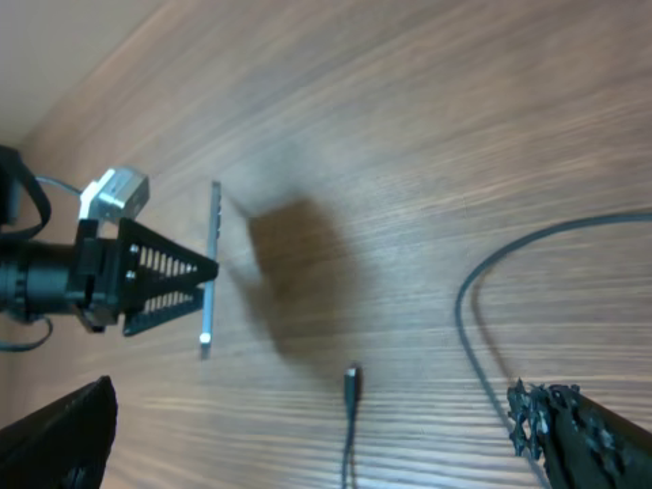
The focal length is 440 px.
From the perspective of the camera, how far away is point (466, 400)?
300 mm

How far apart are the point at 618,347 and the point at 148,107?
58.9 cm

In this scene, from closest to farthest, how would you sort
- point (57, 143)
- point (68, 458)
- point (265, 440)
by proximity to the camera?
point (68, 458) → point (265, 440) → point (57, 143)

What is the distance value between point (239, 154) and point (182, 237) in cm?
12.8

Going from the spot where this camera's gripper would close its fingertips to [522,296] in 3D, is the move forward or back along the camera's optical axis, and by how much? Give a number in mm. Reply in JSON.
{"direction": "forward", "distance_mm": 187}

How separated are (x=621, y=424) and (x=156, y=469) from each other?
561mm

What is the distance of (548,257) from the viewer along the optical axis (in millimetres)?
275

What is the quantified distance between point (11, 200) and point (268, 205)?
8.20 inches

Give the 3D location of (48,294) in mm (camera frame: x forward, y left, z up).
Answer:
(314, 199, -35)

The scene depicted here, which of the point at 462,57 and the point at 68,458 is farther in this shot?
the point at 462,57

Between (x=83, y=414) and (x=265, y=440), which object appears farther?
(x=265, y=440)

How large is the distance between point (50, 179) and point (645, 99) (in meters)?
0.87

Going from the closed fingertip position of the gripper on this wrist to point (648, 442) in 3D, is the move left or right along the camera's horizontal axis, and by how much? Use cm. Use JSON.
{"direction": "right", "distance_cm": 5.0}

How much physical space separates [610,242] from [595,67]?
10.8 cm

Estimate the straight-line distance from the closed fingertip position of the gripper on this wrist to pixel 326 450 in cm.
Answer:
30.7

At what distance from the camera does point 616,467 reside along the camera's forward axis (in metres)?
0.07

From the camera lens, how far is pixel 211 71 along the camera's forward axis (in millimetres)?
513

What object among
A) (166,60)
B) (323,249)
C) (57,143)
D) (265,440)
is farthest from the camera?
(57,143)

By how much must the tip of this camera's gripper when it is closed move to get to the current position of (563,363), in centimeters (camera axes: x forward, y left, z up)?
(17.0, -14.3, -3.8)

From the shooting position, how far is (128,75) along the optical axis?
0.64m

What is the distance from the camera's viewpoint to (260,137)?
0.45m

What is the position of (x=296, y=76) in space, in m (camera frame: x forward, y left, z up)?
(0.425, 0.028, 0.162)

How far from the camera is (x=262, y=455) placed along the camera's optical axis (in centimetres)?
41.3

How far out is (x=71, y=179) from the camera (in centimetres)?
74.0

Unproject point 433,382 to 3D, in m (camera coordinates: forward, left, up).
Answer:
(0.315, -0.077, -0.099)

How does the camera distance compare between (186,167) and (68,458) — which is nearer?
(68,458)

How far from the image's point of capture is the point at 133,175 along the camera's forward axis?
0.38 m
